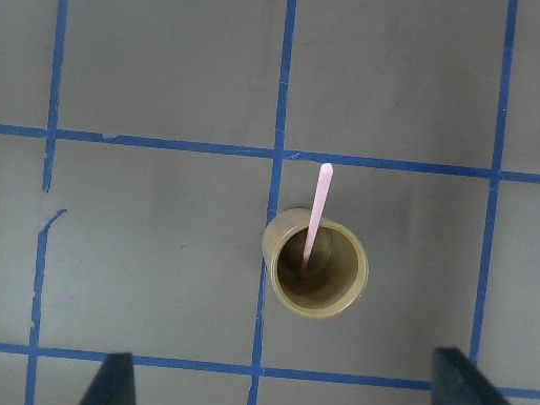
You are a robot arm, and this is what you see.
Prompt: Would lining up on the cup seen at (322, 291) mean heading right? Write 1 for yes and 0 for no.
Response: 1

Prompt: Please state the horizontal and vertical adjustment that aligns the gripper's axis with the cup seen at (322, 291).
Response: 2.4 inches right and 2.8 inches down

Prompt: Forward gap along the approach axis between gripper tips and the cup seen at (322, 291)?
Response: Approx. 11.6 inches

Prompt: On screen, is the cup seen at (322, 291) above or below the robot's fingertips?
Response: Above

